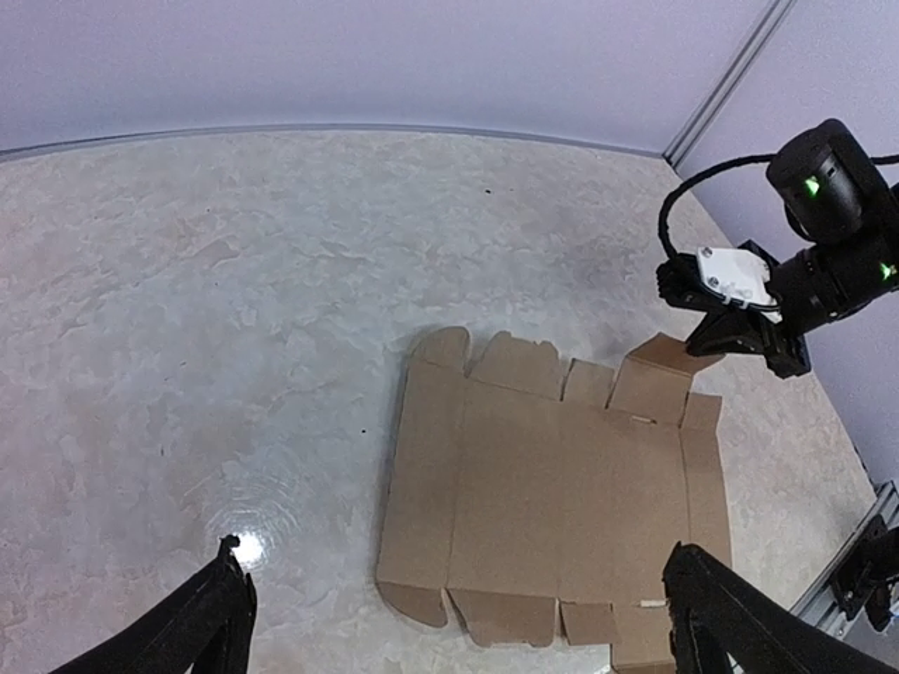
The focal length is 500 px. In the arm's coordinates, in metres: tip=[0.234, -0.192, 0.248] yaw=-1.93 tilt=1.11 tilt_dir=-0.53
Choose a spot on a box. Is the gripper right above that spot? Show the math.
Box: at (551, 480)
Where the gripper would land: (335, 625)
Error right in the picture ≈ 0.167 m
Error up in the picture ≈ 0.119 m
Picture right, in the arm's axes = (cos(yaw), sin(yaw)) = (cos(-1.93), sin(-1.93)) = (-0.352, -0.936)
Picture up, in the arm's axes = (-sin(yaw), cos(yaw)) = (0.936, -0.352)
Move = error right × picture right + error up × picture up = 0.167 × (-0.352, -0.936) + 0.119 × (0.936, -0.352) = (0.053, -0.198) m
Target = tip + move = (0.234, -0.192) + (0.053, -0.198) = (0.287, -0.390) m
Length of the move = √(0.053² + (-0.198)²) = 0.205 m
Lined up (within 0.02 m)? 0.205 ≥ 0.02, so no
